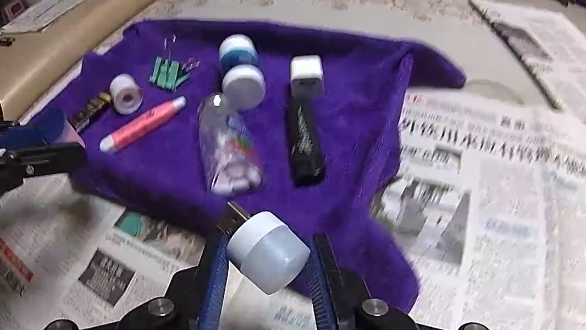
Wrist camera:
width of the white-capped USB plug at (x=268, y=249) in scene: 23 mm
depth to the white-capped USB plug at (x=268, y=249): 109 mm
